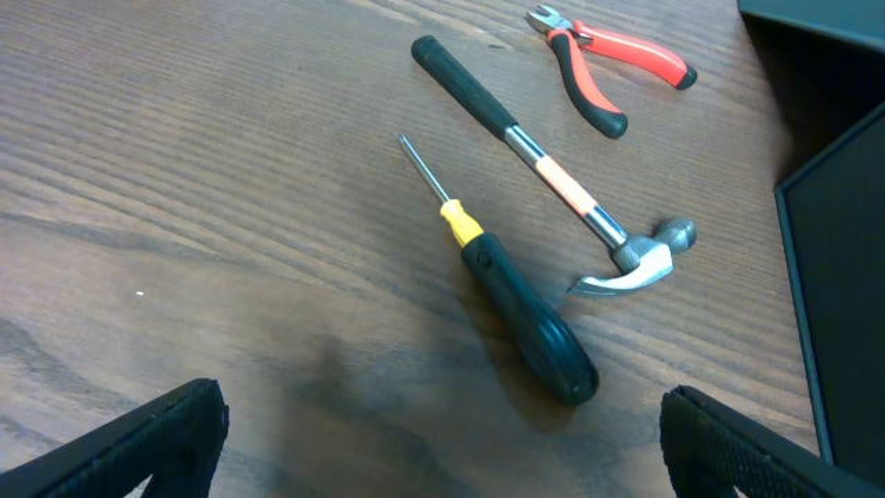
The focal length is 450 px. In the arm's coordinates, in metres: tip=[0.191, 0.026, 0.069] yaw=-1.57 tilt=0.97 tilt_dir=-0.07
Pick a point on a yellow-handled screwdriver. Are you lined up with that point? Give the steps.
Yellow-handled screwdriver: pixel (560, 364)
Where the gripper would land, going straight down: (420, 446)
Gap right in the image ≈ 0.050 m
Gap up in the image ≈ 0.027 m
Image right, in the arm's axes = (cos(yaw), sin(yaw)) = (cos(-1.57), sin(-1.57)) = (0.001, -1.000)
Image up, in the arm's axes = (-sin(yaw), cos(yaw)) = (1.000, 0.001)
Move = gap right × image right + gap up × image up = 0.050 × (0.001, -1.000) + 0.027 × (1.000, 0.001) = (0.027, -0.050) m
Goal = tip + move = (0.191, 0.026) + (0.027, -0.050) = (0.218, -0.024) m
Distance to move = √(0.027² + (-0.050)²) = 0.057 m
Lined up (within 0.02 m)? 0.057 ≥ 0.02, so no
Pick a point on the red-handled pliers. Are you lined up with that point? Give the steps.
Red-handled pliers: pixel (570, 36)
Where the gripper would land, going straight down: (420, 446)
Gap right in the image ≈ 0.081 m
Gap up in the image ≈ 0.226 m
Image right, in the arm's axes = (cos(yaw), sin(yaw)) = (cos(-1.57), sin(-1.57)) = (0.001, -1.000)
Image up, in the arm's axes = (-sin(yaw), cos(yaw)) = (1.000, 0.001)
Move = gap right × image right + gap up × image up = 0.081 × (0.001, -1.000) + 0.226 × (1.000, 0.001) = (0.226, -0.081) m
Goal = tip + move = (0.191, 0.026) + (0.226, -0.081) = (0.417, -0.055) m
Distance to move = √(0.226² + (-0.081)²) = 0.240 m
Lined up (within 0.02 m)? 0.240 ≥ 0.02, so no
